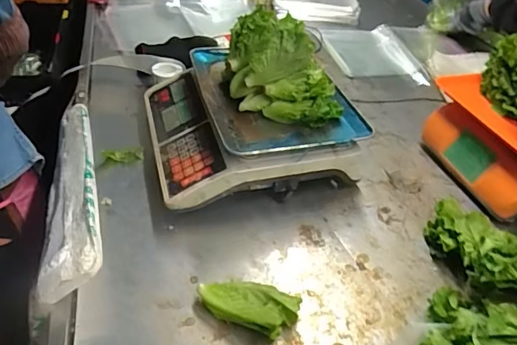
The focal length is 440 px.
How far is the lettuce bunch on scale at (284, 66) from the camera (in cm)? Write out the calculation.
Edge pixels: (287, 13), (287, 124)
Actual size ≈ 17.3 cm
Size in the image = 124 - 13 = 111 px
Depth = focal length · actual size / size in the image = 440 · 17.3 / 111 = 68.6 cm
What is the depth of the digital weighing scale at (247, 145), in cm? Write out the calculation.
Edge pixels: (148, 126), (368, 126)
Actual size ≈ 38.9 cm
Size in the image = 368 - 148 = 220 px
Depth = focal length · actual size / size in the image = 440 · 38.9 / 220 = 77.8 cm
